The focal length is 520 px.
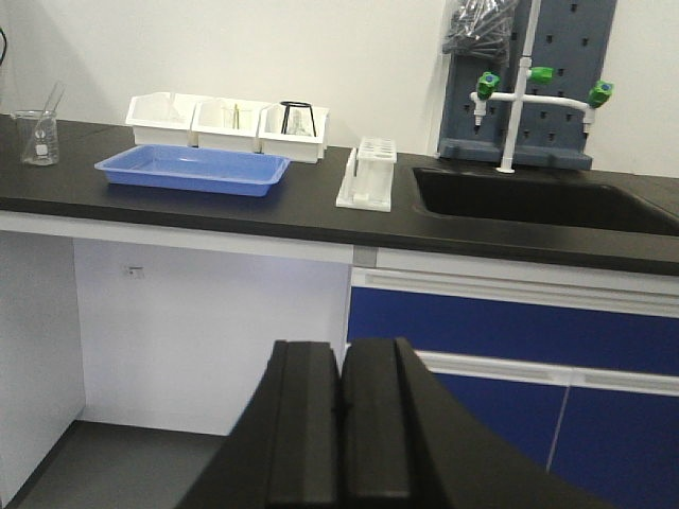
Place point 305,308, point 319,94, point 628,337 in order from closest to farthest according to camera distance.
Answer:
point 628,337
point 305,308
point 319,94

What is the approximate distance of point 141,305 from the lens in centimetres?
131.6

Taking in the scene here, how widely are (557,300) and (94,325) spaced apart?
1.092 m

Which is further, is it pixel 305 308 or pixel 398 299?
pixel 305 308

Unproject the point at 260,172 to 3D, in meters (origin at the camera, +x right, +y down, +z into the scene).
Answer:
(-0.171, -0.149, 1.136)

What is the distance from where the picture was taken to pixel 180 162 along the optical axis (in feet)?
3.771

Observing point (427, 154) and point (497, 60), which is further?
point (427, 154)

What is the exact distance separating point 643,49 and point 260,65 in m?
1.030

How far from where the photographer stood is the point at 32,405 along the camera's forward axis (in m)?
1.180

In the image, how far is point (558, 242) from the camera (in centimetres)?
85.9

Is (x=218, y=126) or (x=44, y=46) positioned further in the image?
(x=44, y=46)

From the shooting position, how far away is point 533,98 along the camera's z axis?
129.0 centimetres

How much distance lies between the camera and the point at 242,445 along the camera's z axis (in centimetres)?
8.1

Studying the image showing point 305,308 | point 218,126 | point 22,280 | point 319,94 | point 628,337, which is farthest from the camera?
point 319,94

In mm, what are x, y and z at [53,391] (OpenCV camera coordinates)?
(-679, 357, 1261)

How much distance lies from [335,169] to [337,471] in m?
1.174

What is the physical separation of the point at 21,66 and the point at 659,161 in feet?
6.030

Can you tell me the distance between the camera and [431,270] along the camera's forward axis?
85.8 centimetres

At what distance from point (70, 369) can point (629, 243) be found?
1279mm

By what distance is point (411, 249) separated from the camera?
0.838m

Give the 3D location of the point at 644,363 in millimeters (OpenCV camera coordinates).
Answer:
(514, 206, 896)

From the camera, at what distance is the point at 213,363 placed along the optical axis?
1359mm

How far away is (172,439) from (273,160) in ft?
2.698
